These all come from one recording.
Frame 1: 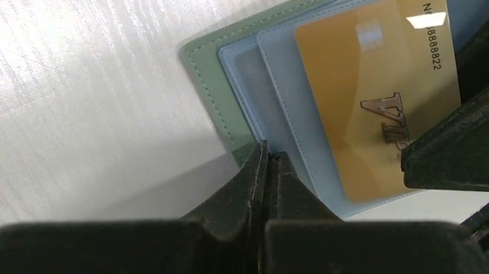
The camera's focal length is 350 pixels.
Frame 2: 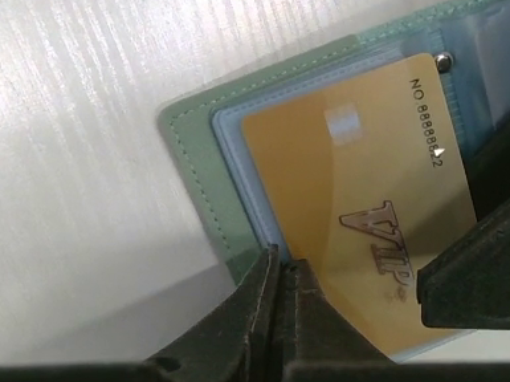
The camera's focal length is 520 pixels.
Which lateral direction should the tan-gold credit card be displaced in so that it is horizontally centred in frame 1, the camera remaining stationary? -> Left
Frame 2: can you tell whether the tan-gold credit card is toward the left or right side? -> Right
